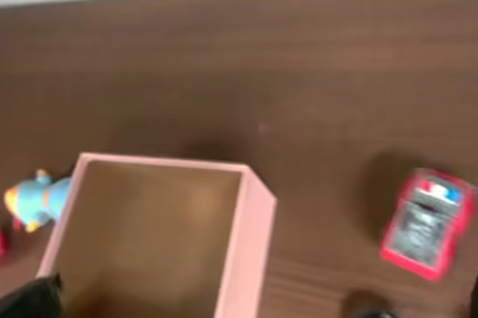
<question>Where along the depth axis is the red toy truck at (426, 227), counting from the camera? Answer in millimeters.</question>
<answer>326</answer>
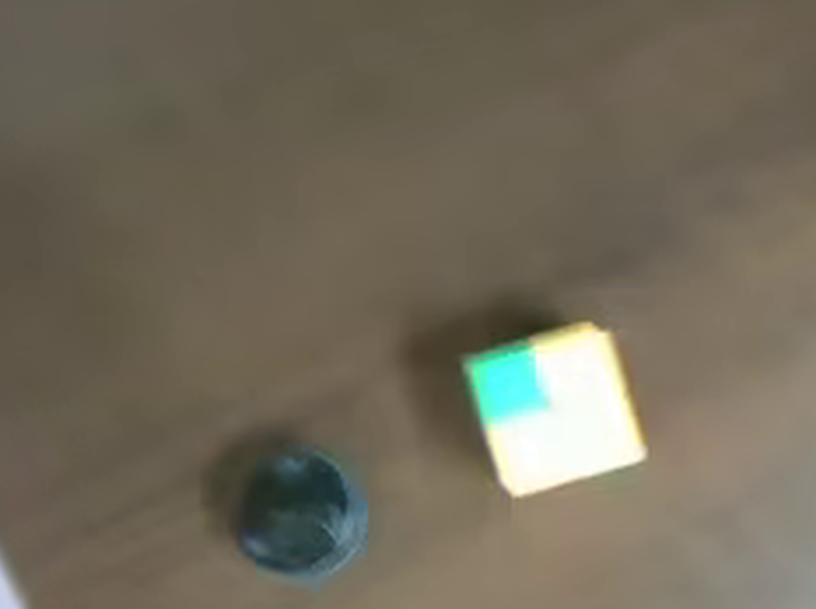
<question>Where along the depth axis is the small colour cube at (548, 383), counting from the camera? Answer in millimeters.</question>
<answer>412</answer>
